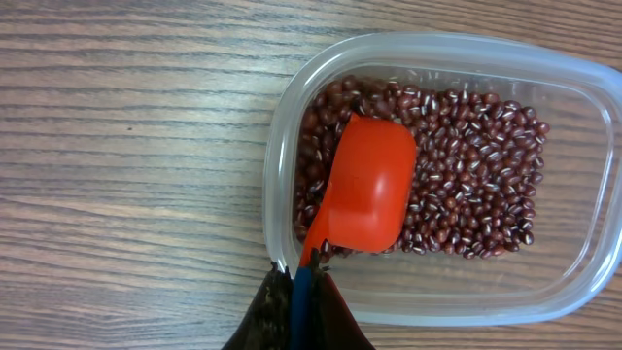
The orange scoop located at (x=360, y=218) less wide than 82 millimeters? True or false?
True

